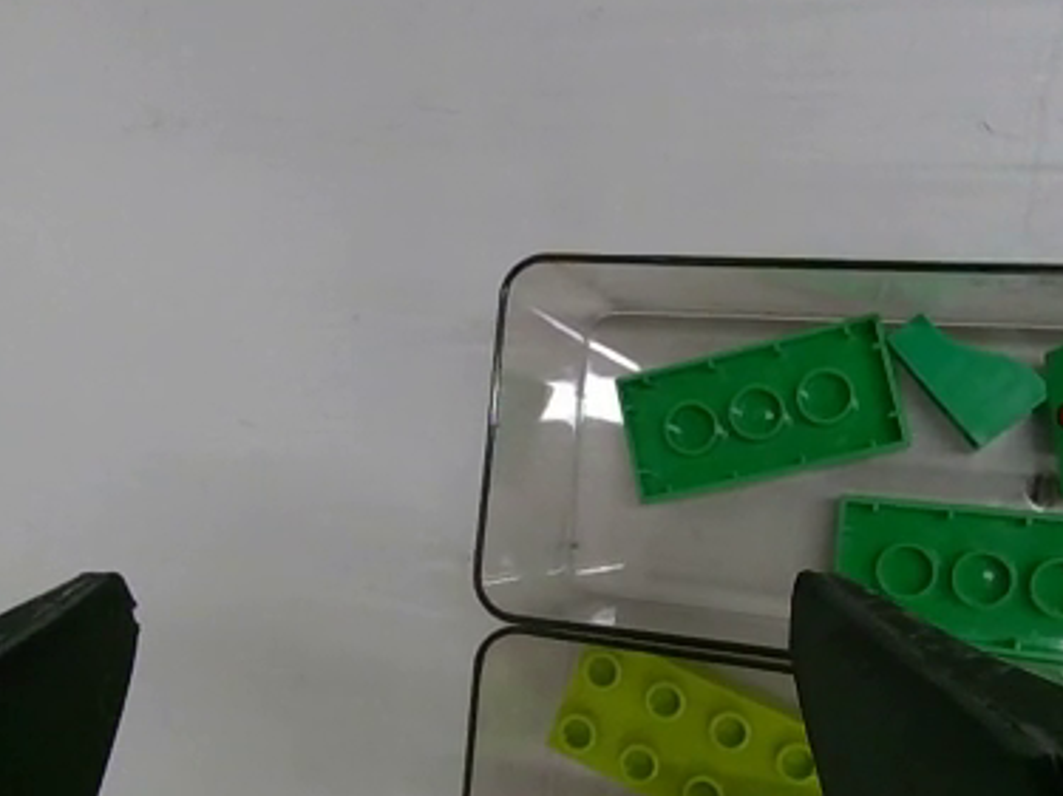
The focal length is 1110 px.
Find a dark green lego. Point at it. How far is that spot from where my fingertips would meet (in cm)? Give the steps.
Where the fingertips would meet: at (451, 595), depth ~ 14.9 cm
Dark green lego: at (806, 400), depth ~ 25.9 cm
Ahead = object depth - fingertip depth = 25.9 - 14.9 = 11.0 cm
Right of the fingertips ~ 7.8 cm
Down from the fingertips ~ -3.3 cm
Straight-line distance = sqrt(ahead**2 + right**2 + down**2) = sqrt(11.0**2 + 7.8**2 + (-3.3)**2) = 13.9 cm
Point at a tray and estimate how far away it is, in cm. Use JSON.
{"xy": [693, 570], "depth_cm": 27.5}
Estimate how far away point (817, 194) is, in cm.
26.8
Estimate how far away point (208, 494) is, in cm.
32.9
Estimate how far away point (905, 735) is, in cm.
10.9
